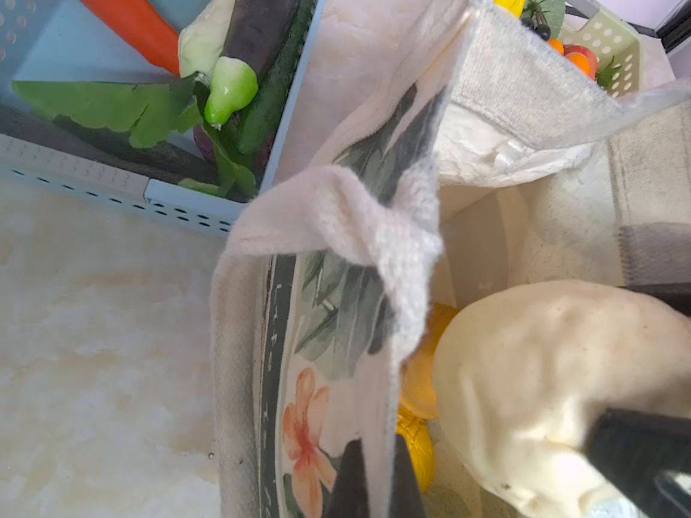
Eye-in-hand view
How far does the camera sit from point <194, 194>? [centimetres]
Approximately 23.7 cm
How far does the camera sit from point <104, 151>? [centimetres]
Approximately 26.0 cm
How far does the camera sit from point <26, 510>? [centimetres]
Approximately 25.0 cm
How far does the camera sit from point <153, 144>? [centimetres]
Approximately 25.0 cm
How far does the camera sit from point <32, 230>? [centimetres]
Approximately 28.6 cm
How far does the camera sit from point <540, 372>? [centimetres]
Approximately 10.8 cm
